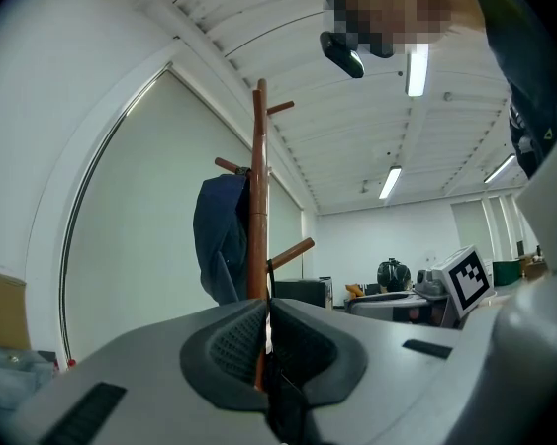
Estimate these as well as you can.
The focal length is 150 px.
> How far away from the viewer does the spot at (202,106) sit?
1.11 meters
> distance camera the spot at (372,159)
2.49 meters
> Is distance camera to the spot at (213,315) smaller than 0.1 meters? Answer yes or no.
yes
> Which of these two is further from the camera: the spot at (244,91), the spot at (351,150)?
the spot at (351,150)
